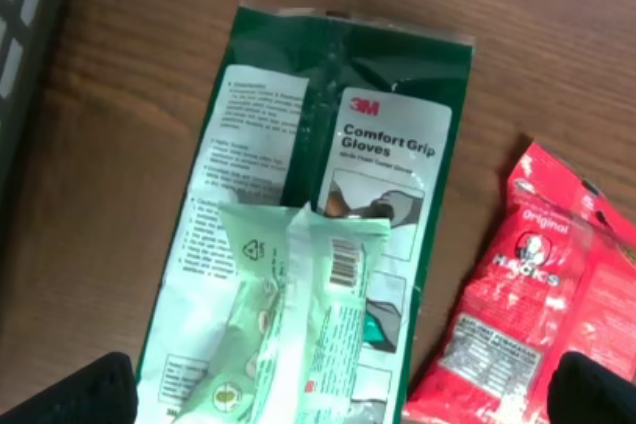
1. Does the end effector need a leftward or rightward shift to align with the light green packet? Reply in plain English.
Measured against the claw, the light green packet lies left.
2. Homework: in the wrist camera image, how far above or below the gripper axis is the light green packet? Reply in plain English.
Looking through the wrist camera, the vertical separation between the gripper's forward line and the light green packet is 10.1 cm down.
